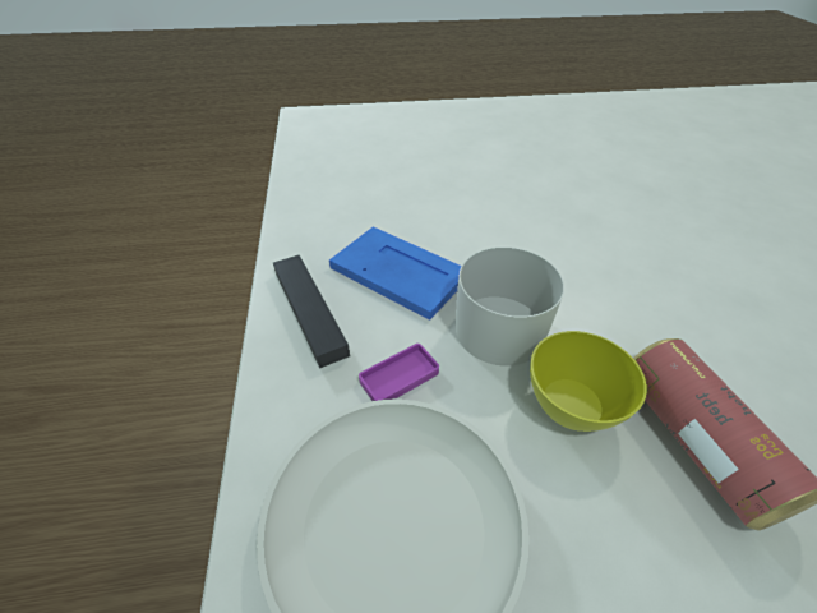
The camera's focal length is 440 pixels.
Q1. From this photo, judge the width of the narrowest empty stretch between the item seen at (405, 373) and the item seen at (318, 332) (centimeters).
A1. 2.7

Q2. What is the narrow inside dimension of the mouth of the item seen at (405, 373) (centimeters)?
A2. 3.0

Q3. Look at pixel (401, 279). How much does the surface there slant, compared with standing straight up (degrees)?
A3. 90

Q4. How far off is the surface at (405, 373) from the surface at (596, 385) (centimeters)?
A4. 16.3

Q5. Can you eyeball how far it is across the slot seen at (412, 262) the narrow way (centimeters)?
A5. 1.5

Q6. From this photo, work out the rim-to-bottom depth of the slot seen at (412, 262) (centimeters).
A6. 0.3

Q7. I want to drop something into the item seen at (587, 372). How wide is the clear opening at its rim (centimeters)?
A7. 8.2

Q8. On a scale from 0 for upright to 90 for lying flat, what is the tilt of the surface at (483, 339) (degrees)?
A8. 2

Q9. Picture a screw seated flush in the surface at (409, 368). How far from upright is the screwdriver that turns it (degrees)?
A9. 0

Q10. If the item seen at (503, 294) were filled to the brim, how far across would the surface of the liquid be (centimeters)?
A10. 8.7

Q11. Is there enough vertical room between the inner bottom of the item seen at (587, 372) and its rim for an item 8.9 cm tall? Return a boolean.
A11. False

